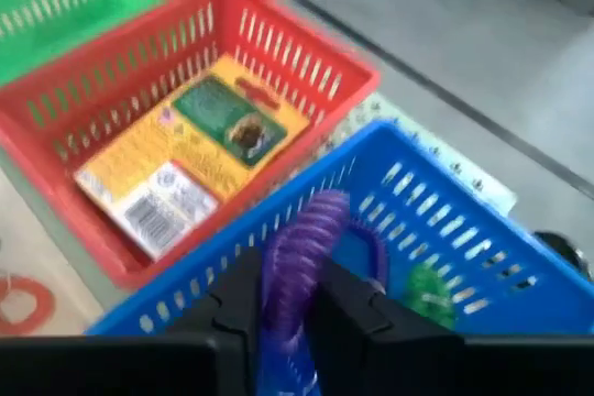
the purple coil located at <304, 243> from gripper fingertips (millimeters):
12
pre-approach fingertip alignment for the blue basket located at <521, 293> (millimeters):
right by 99, then down by 31
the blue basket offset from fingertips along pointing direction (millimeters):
24
